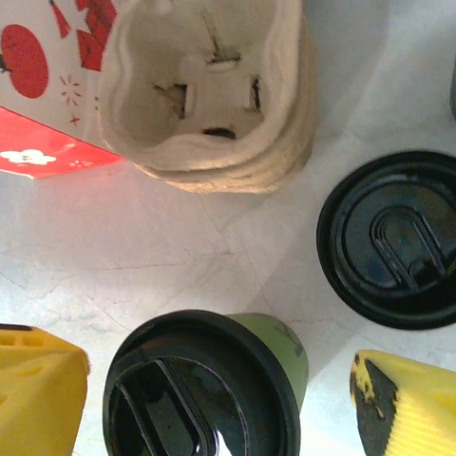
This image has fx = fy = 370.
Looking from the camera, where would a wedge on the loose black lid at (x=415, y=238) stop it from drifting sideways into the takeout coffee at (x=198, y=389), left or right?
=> left
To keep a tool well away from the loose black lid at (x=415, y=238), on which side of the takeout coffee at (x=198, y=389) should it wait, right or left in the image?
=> left
